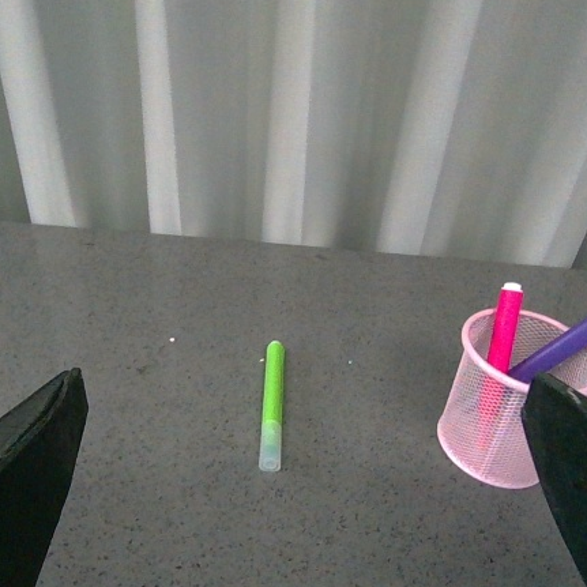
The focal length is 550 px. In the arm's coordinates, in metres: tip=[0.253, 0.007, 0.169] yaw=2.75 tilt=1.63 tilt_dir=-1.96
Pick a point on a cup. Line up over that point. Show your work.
Cup: pixel (496, 418)
Where the gripper would land: below the image
Gap right in the image ≈ 0.160 m
Gap up in the image ≈ 0.198 m
Image right, in the arm's axes = (cos(yaw), sin(yaw)) = (cos(2.75), sin(2.75)) = (-0.924, 0.382)
Image up, in the arm's axes = (-sin(yaw), cos(yaw)) = (-0.382, -0.924)
Move = gap right × image right + gap up × image up = 0.160 × (-0.924, 0.382) + 0.198 × (-0.382, -0.924) = (-0.223, -0.122) m
Target = tip + move = (0.253, 0.007) + (-0.223, -0.122) = (0.030, -0.115) m
Distance to move = √((-0.223)² + (-0.122)²) = 0.254 m
Lined up before the move (within 0.02 m)? 0.254 ≥ 0.02, so no
